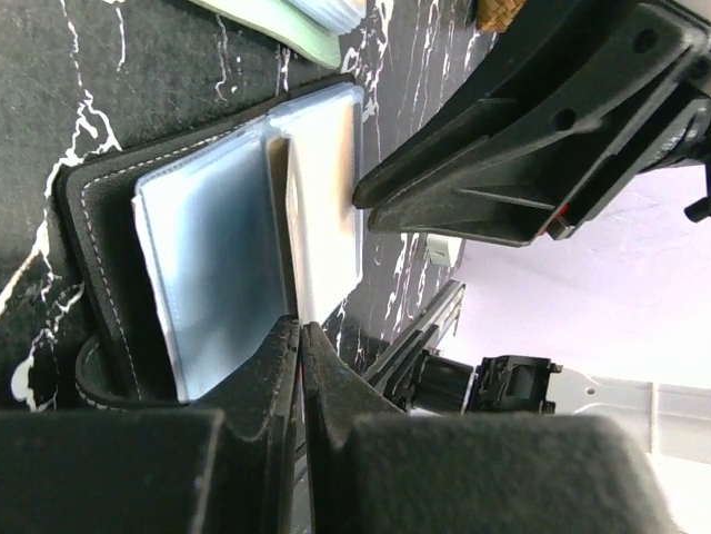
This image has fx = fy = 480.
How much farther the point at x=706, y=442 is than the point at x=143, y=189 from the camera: 30.1 cm.
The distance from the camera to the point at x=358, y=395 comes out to 8.7 cm.
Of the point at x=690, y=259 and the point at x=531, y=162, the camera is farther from the point at x=690, y=259.
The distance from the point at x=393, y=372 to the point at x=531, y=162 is 30.0 cm.
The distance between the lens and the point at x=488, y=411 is 49.4 cm.
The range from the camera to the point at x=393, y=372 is 46.8 cm.
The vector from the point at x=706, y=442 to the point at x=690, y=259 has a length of 35.1 cm.
